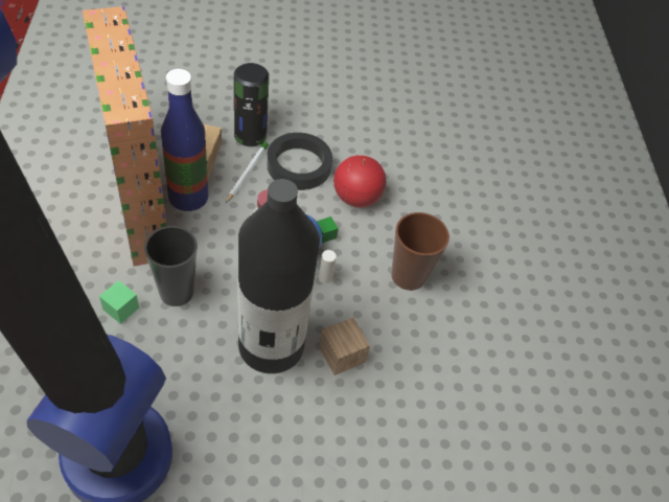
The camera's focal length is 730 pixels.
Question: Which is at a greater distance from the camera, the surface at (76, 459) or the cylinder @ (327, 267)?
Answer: the cylinder @ (327, 267)

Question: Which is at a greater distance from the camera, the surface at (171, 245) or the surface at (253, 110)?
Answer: the surface at (253, 110)

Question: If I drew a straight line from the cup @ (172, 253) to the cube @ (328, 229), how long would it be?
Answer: 23.0 centimetres

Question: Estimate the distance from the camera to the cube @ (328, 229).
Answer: 106.6 centimetres

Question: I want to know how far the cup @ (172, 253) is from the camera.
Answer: 97.3 centimetres

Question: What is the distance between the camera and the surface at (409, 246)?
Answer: 104.8 centimetres

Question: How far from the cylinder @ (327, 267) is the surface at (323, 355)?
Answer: 12.2 centimetres

